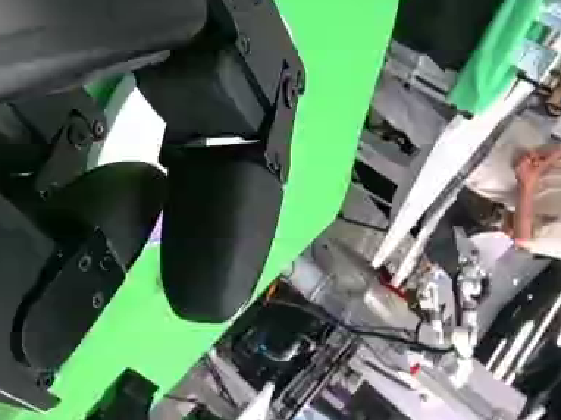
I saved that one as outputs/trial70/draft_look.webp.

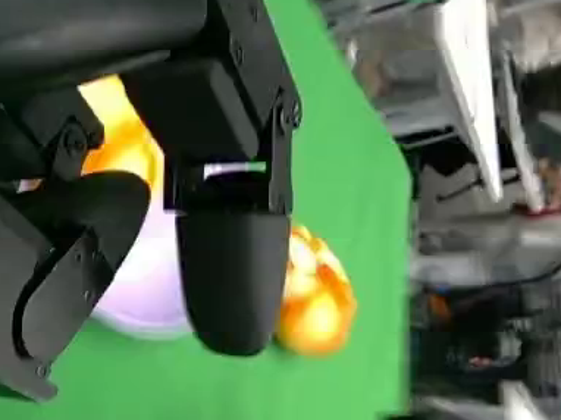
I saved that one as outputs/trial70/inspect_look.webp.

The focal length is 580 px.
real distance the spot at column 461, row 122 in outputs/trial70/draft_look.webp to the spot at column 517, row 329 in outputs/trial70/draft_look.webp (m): 3.810
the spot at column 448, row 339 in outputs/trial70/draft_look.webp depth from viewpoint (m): 2.650
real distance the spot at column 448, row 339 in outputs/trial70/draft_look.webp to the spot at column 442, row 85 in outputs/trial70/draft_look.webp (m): 1.799
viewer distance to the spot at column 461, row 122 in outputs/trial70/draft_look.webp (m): 1.183
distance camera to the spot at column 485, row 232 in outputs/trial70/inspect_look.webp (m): 2.452
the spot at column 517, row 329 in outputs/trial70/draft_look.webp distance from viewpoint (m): 4.558
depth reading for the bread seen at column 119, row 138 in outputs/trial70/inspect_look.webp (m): 0.260
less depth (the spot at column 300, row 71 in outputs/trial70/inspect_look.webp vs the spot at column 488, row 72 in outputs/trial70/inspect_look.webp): spot at column 300, row 71 in outputs/trial70/inspect_look.webp
